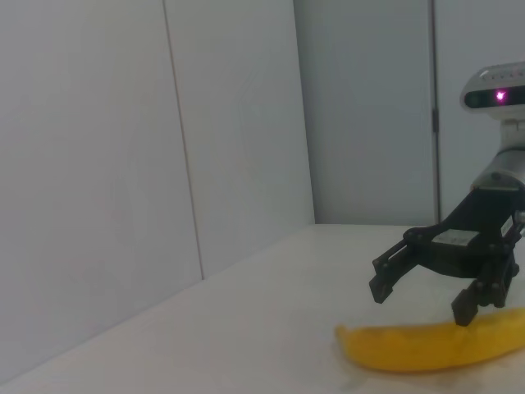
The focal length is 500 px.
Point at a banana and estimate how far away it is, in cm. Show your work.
Position in the image: (410, 349)
Edge pixels: (430, 324), (435, 371)
Size in pixels = sqrt((435 - 430)^2 + (371 - 324)^2) = 47 px
Actual size ≈ 3.9 cm
Depth = focal length * actual size / size in pixels = 500 * 3.9 / 47 = 41.5 cm
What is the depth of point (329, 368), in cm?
45.1
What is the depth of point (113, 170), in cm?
59.0
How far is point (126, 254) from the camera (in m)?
0.615
